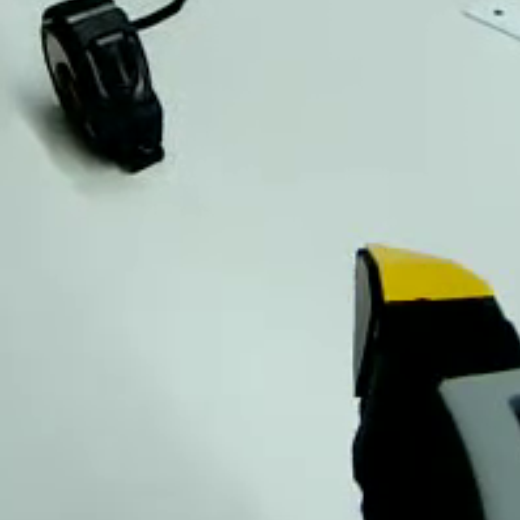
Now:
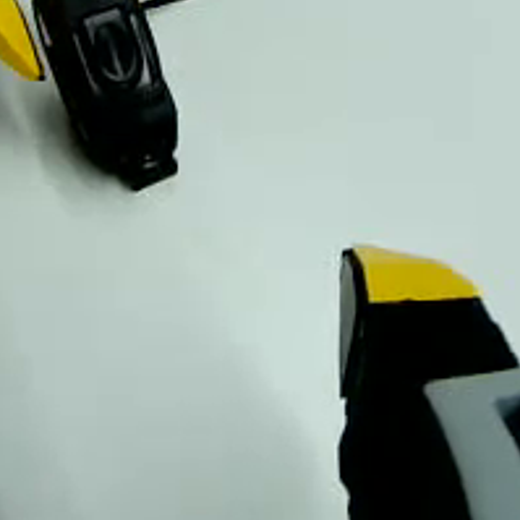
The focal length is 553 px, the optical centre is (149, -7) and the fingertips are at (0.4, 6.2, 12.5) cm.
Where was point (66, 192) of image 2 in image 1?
[71, 185]
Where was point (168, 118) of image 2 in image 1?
[156, 116]
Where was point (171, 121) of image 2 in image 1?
[158, 118]
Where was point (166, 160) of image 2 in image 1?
[156, 148]
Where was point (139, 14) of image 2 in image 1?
[135, 36]
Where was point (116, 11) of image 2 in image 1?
[119, 34]
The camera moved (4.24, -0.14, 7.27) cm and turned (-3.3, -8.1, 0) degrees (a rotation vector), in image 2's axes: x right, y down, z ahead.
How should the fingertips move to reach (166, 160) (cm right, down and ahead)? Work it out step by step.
Same point in image 1: (156, 148)
Lens distortion: small
With the camera's turn undone = (156, 148) rotated by (3.3, 8.1, 0) degrees = (234, 116)
Disparity in x = 234 - 166 = 68 px
Pixels from centre = 234 - 149 = 85 px
Depth = (focal length * move right - pixels from centre * move ahead) / disparity = (553 * 4.24 - 85 * 7.27) / 68 = (2344.72 - 617.95) / 68 = 1726.77 / 68 = 25.4 cm
Right of the camera ≈ 0.8 cm
Down from the camera ≈ 7.9 cm
From the fingertips = (right, down, depth) - fingertips = (0.8, 7.9, 25.4) - (0.4, 6.2, 12.5) = (0.4, 1.7, 12.9) cm
If I closed now, would that point be between the fingertips? no
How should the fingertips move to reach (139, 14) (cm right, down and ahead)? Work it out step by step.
Same point in image 1: (135, 36)
Lens distortion: small
With the camera's turn undone = (135, 36) rotated by (3.3, 8.1, 0) degrees = (213, 4)
Disparity in x = 213 - 139 = 74 px
Pixels from centre = 213 - 149 = 64 px
Depth = (focal length * move right - pixels from centre * move ahead) / disparity = (553 * 4.24 - 64 * 7.27) / 74 = (2344.72 - 465.28) / 74 = 1879.44 / 74 = 25.4 cm
Right of the camera = (x - centre x) * depth / focal length = (139 - 149) * 25.4 / 553 = -0.5 cm
Down from the camera = (y - centre y) * depth / focal length = (14 - (-7)) * 25.4 / 553 = 1.0 cm
From the fingertips = (right, down, depth) - fingertips = (-0.5, 1.0, 25.4) - (0.4, 6.2, 12.5) = (-0.9, -5.2, 12.9) cm
If I closed now, would that point be between the fingertips? no
